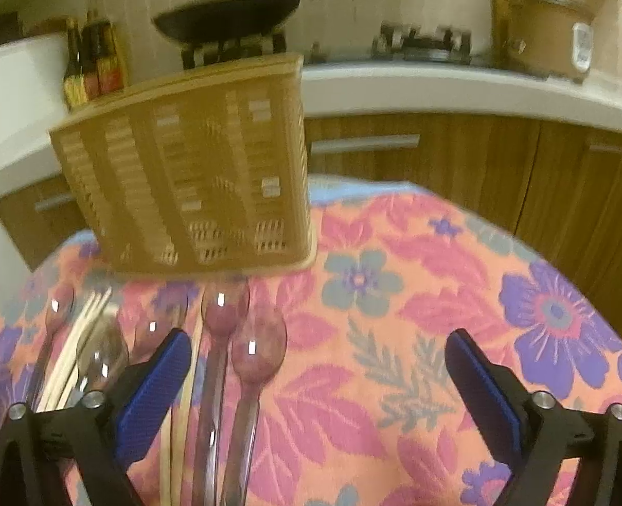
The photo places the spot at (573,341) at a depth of 0.16m.
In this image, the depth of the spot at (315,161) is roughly 0.40m.
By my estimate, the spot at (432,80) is 0.33m from the camera.
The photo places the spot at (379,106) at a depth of 0.35m.
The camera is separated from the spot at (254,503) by 0.12m.
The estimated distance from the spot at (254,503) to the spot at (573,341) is 0.22m.
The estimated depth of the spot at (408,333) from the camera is 0.19m.
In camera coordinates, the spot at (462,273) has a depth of 0.22m.
